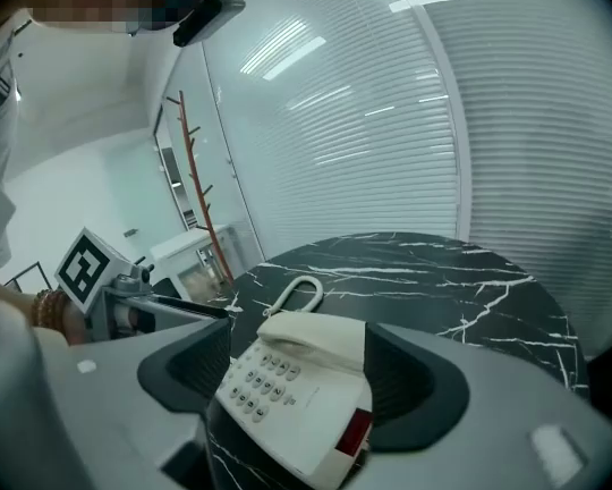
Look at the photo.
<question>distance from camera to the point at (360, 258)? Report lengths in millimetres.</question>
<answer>Approximately 486 mm.</answer>
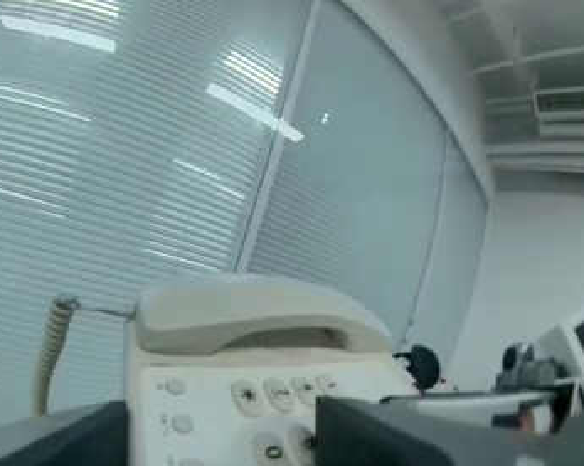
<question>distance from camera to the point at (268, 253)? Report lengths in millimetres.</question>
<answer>Approximately 713 mm.</answer>
